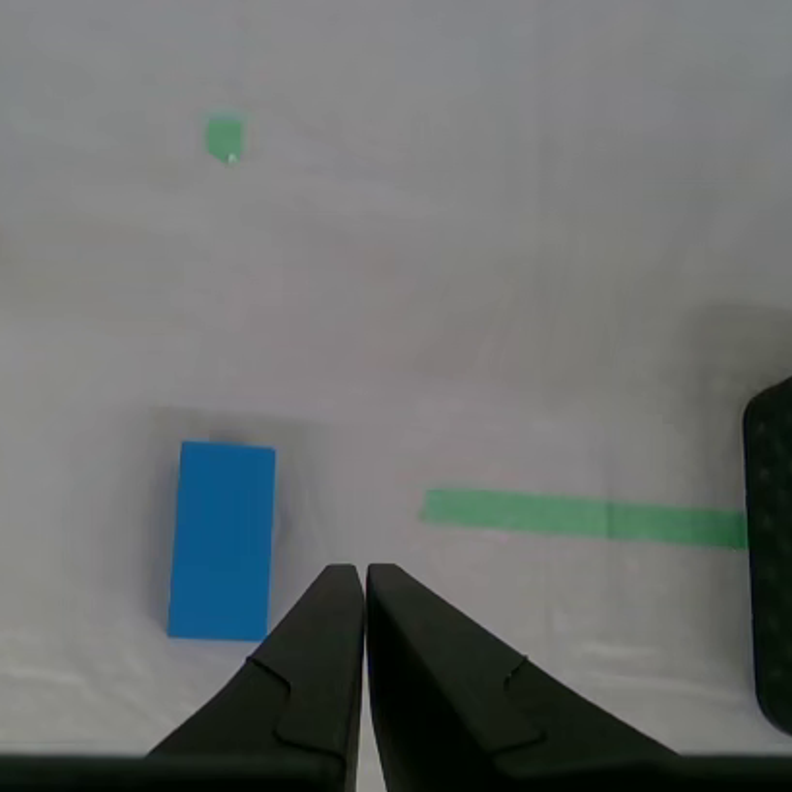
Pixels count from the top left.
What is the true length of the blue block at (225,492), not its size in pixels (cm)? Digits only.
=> 8.0
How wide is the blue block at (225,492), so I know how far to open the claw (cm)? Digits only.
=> 4.1
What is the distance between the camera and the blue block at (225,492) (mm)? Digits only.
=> 318
